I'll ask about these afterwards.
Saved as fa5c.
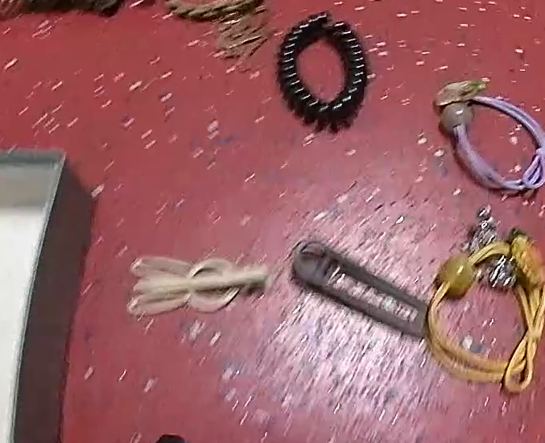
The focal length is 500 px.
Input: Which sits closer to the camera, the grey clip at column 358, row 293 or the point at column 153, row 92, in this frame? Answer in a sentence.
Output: The grey clip at column 358, row 293 sits closer.
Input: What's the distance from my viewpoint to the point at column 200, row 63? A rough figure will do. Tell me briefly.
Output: 233 mm.
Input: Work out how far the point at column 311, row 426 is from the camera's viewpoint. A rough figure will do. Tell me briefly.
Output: Close to 160 mm.
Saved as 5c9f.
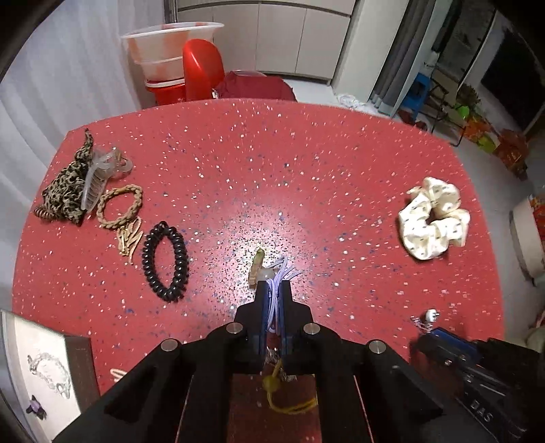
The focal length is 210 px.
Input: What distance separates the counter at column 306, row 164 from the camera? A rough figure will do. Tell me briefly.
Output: Close to 170 mm.
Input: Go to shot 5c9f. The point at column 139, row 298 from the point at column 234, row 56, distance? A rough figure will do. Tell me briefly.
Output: 1494 mm or so.
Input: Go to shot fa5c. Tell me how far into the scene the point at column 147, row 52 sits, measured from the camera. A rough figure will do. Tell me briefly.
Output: Maybe 240 mm.
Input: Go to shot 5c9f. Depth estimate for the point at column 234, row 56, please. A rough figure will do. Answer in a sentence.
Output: It's about 995 mm away.
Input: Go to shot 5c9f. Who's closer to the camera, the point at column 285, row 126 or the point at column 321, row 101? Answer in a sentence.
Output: The point at column 285, row 126 is closer to the camera.
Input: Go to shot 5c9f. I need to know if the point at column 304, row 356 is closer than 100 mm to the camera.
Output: yes
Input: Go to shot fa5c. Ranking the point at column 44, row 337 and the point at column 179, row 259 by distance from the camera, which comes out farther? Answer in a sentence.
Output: My answer is the point at column 179, row 259.
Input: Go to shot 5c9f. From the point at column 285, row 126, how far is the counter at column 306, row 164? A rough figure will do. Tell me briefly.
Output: Best guess: 53 mm.
